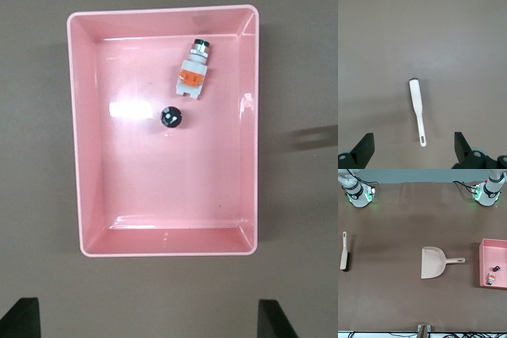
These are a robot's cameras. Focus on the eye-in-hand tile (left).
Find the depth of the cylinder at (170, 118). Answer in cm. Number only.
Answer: 55.5
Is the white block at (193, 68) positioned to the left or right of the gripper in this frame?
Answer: right
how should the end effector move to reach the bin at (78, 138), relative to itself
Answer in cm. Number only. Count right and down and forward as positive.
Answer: (-11.8, -9.0, 35.0)
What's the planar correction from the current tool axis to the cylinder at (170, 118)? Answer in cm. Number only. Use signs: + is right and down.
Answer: (0.7, -12.1)
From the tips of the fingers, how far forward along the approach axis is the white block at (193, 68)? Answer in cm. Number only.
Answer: 38.8
